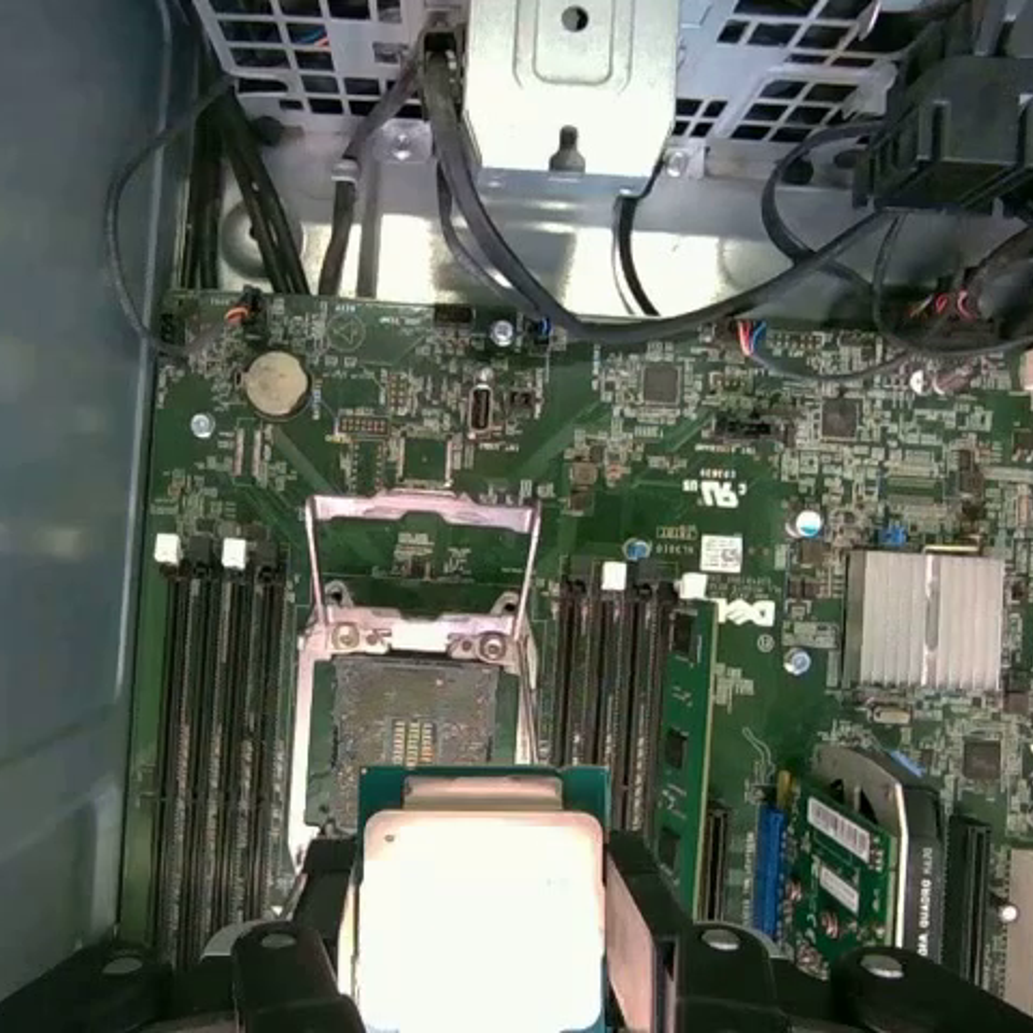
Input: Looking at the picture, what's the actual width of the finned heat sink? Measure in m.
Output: I'd estimate 0.046 m.
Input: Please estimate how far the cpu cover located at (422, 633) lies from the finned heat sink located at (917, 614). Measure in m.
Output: Roughly 0.152 m.
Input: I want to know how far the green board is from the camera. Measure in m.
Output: 0.266 m, roughly.
